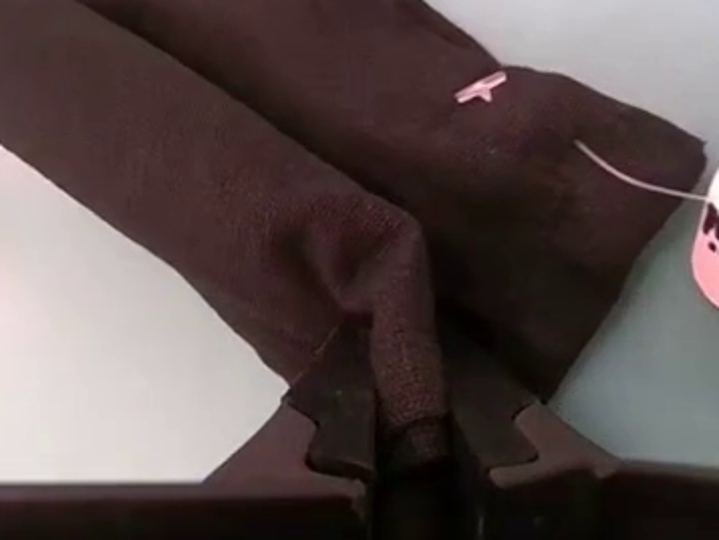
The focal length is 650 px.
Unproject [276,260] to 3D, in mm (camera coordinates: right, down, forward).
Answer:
(-16, -2, 124)

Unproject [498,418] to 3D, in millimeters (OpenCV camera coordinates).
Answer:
(15, 16, 74)

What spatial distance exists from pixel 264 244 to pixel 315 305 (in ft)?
0.049

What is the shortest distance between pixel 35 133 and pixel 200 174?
2.01 inches

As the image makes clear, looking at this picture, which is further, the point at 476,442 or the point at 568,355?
the point at 568,355

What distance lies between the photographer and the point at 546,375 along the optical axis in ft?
0.379

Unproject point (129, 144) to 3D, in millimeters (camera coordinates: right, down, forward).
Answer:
(-50, -27, 138)

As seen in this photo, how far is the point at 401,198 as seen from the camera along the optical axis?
122 mm

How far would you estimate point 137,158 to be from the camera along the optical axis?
13.7cm

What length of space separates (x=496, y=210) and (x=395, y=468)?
5.2 centimetres

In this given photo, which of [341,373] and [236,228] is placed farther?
[236,228]

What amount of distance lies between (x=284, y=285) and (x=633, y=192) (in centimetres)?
6.3

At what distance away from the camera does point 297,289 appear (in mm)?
123

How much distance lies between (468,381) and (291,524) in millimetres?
50

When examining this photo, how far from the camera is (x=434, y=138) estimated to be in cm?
12.1

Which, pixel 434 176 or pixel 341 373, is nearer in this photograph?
pixel 341 373

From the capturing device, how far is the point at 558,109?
0.114 meters

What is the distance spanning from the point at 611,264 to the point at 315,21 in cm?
7.6

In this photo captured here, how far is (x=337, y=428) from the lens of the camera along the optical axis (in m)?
0.069

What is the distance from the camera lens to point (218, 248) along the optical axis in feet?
0.425

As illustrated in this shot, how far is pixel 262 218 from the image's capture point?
124 millimetres
